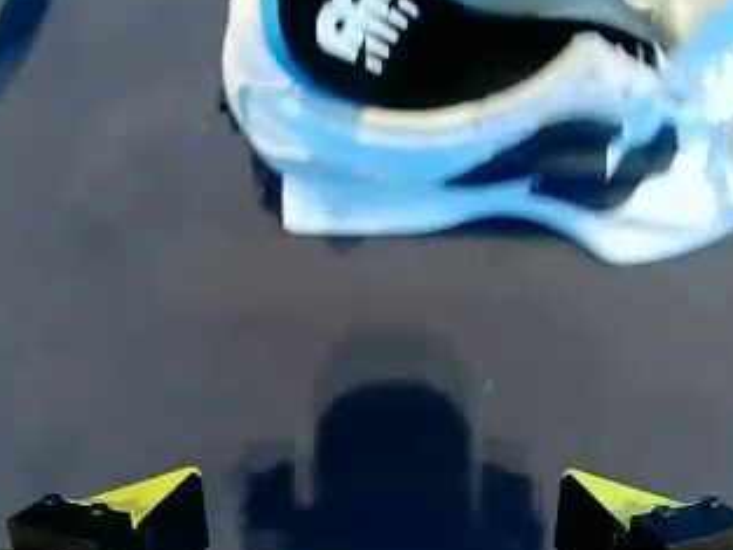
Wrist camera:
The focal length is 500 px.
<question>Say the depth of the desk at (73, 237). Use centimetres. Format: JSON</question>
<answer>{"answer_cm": 24.2}</answer>
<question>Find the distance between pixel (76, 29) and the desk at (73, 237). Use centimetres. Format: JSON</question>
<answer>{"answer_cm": 17.0}</answer>
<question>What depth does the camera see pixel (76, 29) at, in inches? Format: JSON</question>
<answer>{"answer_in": 11.1}</answer>
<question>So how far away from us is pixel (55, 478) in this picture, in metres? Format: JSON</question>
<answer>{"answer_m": 0.212}</answer>
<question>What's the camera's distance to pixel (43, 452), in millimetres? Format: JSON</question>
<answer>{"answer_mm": 216}</answer>
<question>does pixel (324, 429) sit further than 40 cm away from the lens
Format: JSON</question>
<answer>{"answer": false}</answer>
